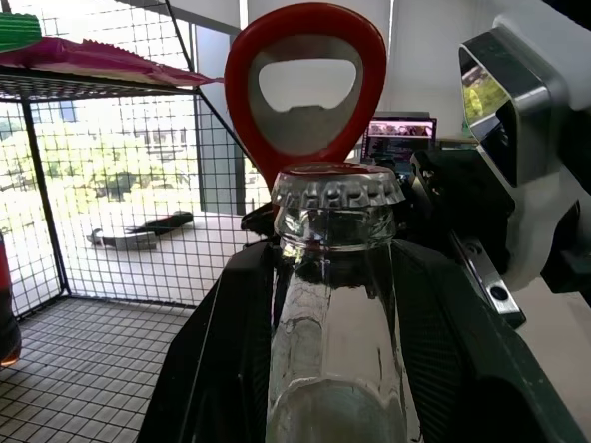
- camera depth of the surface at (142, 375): 28.4 cm
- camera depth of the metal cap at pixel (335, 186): 8.7 cm
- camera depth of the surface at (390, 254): 9.6 cm
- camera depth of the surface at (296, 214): 9.1 cm
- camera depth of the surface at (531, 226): 13.7 cm
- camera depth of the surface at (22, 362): 30.3 cm
